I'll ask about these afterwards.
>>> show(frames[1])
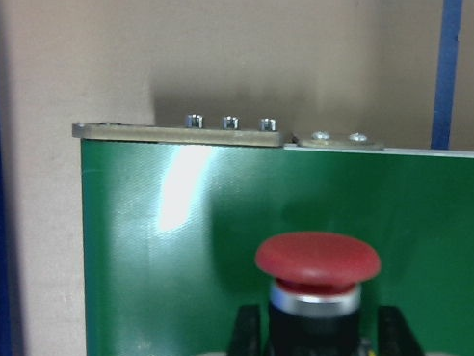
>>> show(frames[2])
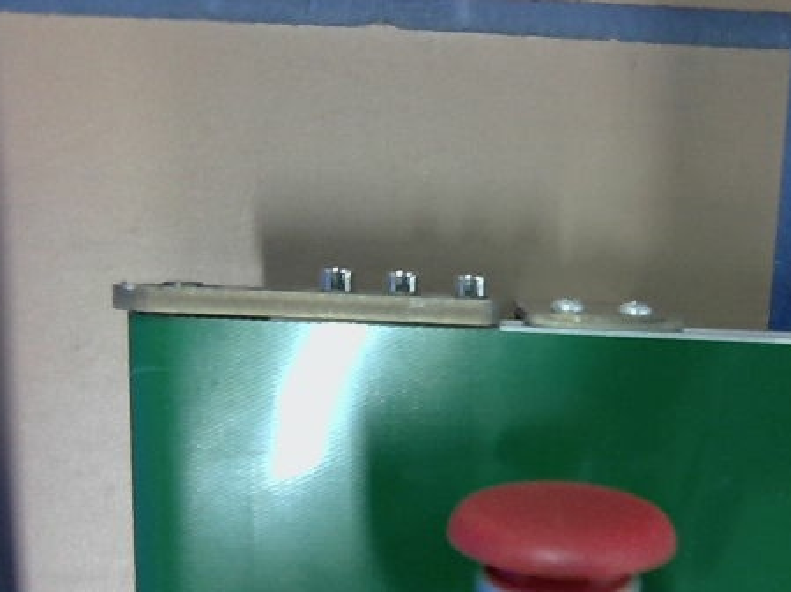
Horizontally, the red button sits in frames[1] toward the right.
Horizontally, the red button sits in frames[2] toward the right.
